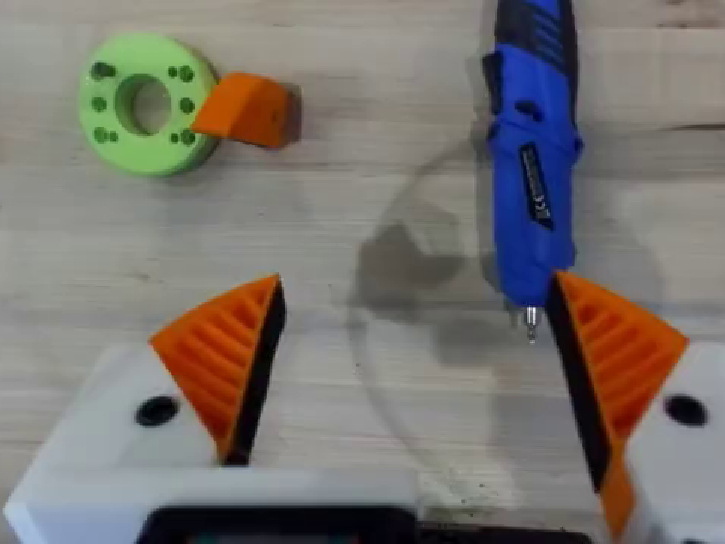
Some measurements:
Q: Is the surface at column 248, row 234 more than 37 inches from where the picture was taken? Write 1 for yes and 0 for no.
A: 0
Q: For this image, is the surface at column 252, row 268 less than 10 inches away from the camera? Write 1 for yes and 0 for no.
A: 0
Q: The surface at column 465, row 27 — depth?
A: 13 inches
Q: What's the range from the camera to the surface at column 378, row 301?
A: 15 inches
Q: please estimate depth for the surface at column 376, row 191
A: 14 inches
Q: camera to the surface at column 691, row 304 distance pls
A: 13 inches
